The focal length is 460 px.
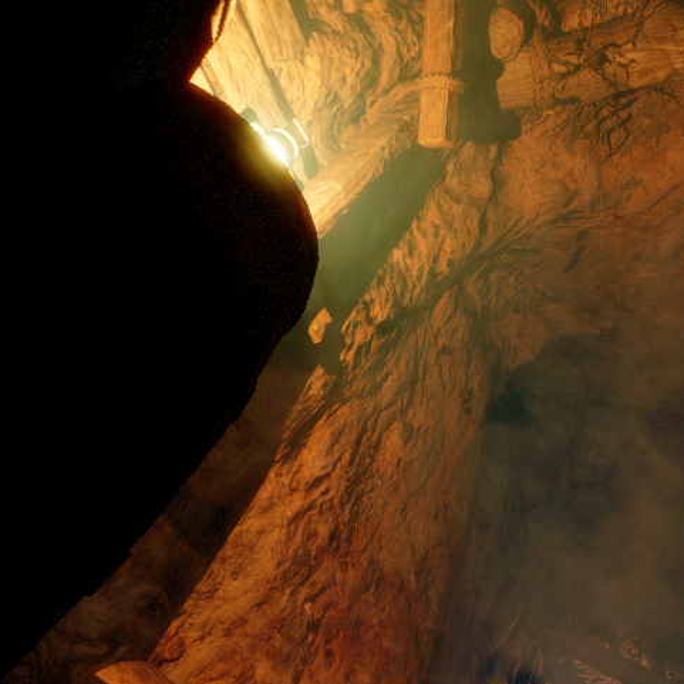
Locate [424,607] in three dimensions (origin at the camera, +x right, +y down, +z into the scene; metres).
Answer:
(0.78, 2.43, 4.26)

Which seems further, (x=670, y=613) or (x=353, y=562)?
(x=670, y=613)

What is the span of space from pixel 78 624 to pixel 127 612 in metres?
0.31

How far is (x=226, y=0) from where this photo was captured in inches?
25.5

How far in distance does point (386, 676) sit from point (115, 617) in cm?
225

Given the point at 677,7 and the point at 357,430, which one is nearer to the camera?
the point at 677,7

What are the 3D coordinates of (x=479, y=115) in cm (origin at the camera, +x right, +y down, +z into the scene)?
(100, -162, 310)

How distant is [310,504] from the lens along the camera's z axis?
339 cm

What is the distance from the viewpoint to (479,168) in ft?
11.9

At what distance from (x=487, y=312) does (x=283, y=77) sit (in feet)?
11.3

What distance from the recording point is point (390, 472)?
3975mm

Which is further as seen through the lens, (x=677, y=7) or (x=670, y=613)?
(x=670, y=613)

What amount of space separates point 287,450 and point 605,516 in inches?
246

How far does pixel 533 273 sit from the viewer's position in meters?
4.80

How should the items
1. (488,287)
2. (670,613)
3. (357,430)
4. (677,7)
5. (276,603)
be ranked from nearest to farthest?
1. (677,7)
2. (276,603)
3. (357,430)
4. (488,287)
5. (670,613)

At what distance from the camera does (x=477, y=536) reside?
5.78 m

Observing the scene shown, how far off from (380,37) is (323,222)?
4.30ft

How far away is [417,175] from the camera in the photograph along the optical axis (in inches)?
119

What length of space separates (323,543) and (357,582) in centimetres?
58

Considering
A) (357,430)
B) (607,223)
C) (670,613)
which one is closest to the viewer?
(357,430)

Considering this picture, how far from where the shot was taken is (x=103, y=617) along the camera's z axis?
2.38 metres

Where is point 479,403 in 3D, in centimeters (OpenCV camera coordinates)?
(153, 67, 491)

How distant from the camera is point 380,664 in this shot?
367 cm
